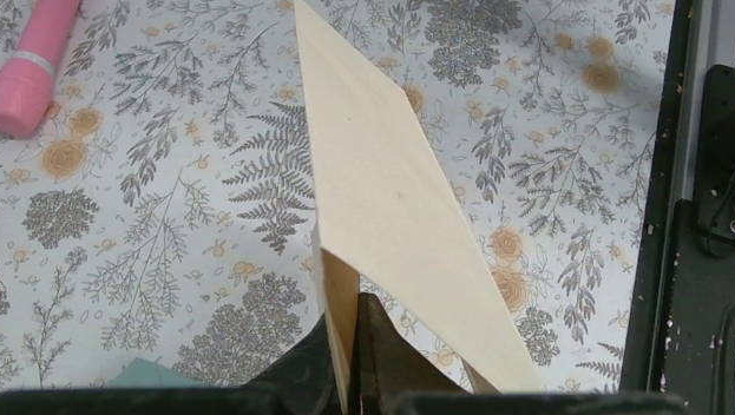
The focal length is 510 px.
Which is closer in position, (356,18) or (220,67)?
(220,67)

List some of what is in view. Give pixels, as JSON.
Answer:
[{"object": "letter", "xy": [381, 189]}]

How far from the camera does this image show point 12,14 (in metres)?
0.535

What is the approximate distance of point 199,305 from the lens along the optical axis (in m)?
0.411

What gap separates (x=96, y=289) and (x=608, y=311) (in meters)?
0.430

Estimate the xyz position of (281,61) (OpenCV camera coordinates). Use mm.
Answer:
(-88, -147, 523)

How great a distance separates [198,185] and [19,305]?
0.571ft

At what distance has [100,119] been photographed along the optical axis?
484 mm

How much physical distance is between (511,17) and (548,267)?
286 mm

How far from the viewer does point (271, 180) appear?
18.27 inches

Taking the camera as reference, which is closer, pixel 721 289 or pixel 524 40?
pixel 721 289

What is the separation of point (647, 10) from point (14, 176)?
0.670 meters

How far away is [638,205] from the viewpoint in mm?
470

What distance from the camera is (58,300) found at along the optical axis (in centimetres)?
40.8

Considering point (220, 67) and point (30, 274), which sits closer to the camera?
point (30, 274)

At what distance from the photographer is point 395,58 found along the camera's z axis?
532 millimetres

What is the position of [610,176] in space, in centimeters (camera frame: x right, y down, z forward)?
(23.0, -2.9, 48.3)

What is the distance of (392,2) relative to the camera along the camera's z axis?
56.5 centimetres
